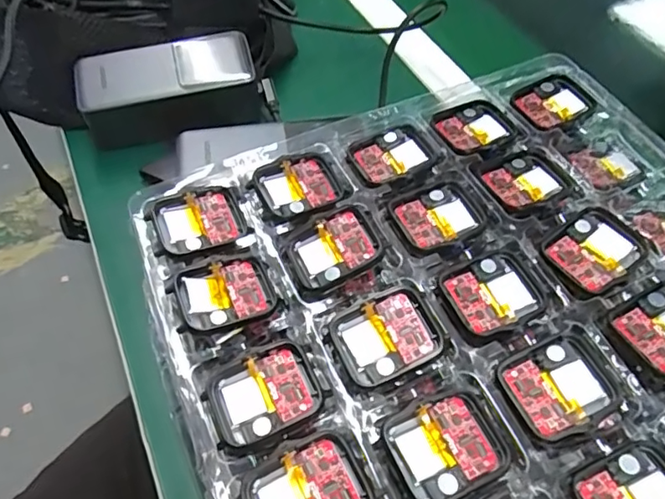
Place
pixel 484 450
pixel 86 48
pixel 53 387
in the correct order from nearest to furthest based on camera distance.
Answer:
pixel 484 450 → pixel 86 48 → pixel 53 387

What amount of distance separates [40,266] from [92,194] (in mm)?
921

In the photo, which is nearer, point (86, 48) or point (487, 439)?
point (487, 439)

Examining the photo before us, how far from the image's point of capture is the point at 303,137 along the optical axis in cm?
31.9

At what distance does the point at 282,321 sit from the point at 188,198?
0.283 feet

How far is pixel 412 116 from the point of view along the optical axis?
324mm

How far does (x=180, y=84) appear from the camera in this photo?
40.7 centimetres

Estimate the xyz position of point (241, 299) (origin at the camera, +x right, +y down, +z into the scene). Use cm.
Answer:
(-4.2, 2.3, 25.6)

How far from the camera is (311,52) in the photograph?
0.51 metres

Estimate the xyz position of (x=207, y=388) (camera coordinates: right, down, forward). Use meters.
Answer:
(-0.053, 0.059, 0.234)

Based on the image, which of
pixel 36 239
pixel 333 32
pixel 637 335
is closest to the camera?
pixel 637 335

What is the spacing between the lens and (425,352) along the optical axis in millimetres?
234

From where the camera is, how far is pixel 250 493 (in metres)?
0.20

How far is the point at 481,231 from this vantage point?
0.897ft

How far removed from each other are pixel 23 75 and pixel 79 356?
0.80 m

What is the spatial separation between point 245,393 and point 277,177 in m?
0.12

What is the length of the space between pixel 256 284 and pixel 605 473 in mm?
166

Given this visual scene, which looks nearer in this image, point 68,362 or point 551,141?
point 551,141

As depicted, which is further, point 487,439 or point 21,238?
point 21,238

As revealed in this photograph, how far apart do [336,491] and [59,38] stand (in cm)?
40.2

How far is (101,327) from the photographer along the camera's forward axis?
111.9 cm

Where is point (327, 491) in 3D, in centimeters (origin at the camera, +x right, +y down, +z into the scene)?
(-0.2, 8.8, 20.0)

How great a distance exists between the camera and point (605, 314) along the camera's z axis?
24.9 cm
